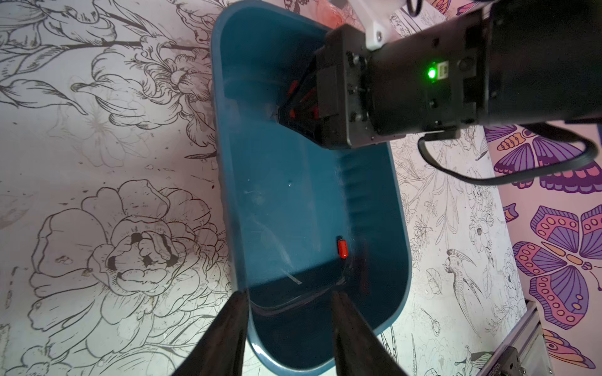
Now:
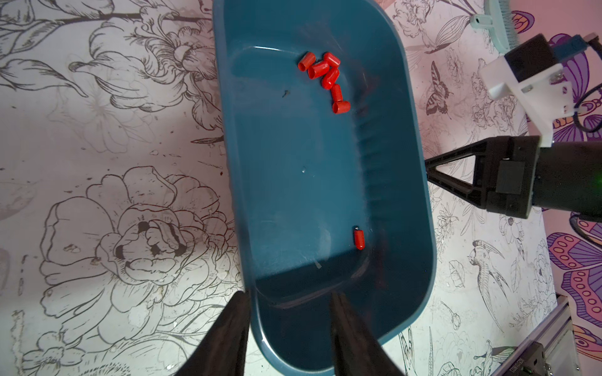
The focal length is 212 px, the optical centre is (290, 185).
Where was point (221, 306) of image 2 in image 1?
[211, 316]
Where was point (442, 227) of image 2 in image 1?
[418, 236]
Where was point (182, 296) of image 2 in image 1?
[173, 307]
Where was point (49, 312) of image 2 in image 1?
[36, 325]
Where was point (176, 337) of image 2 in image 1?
[166, 349]
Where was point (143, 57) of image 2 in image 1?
[142, 79]
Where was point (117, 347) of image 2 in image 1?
[104, 361]
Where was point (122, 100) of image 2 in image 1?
[120, 118]
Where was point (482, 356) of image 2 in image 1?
[462, 361]
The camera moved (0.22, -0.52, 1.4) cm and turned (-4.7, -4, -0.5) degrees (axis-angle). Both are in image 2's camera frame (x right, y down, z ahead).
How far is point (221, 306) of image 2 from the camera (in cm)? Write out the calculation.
Match in image 1: (211, 316)
Lens distortion: small, but non-square pixels can throw off triangulation
Depth by eye ≈ 16.0 cm
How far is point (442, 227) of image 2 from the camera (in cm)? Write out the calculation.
Match in image 1: (418, 236)
Lens distortion: small
Corrected for the turn = (418, 236) rotated by (4.7, 4, 0.5) degrees = (436, 221)
Shift in x = 436 − 442 = -6 px, too small to triangulate
Depth by eye ≈ 29.6 cm
